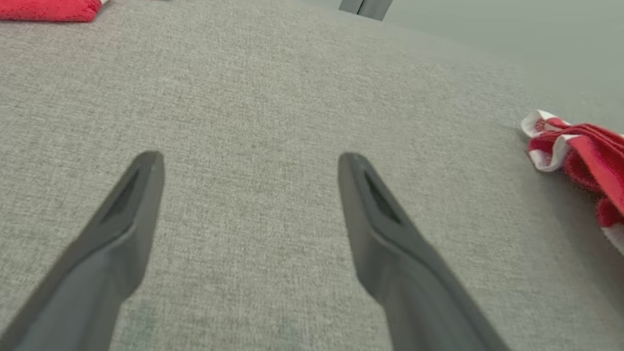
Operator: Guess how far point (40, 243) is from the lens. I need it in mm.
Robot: 135
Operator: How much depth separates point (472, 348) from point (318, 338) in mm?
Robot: 85
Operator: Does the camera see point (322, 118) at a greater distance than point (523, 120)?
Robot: no
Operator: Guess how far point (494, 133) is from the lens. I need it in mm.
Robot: 283
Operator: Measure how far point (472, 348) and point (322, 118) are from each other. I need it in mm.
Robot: 175
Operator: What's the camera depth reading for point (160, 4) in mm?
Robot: 266
